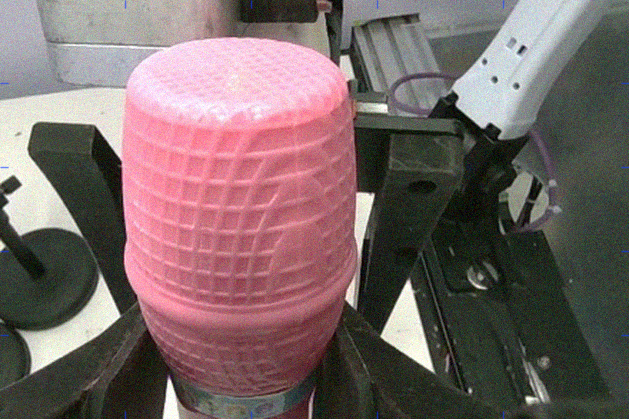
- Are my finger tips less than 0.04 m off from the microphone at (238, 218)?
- No.
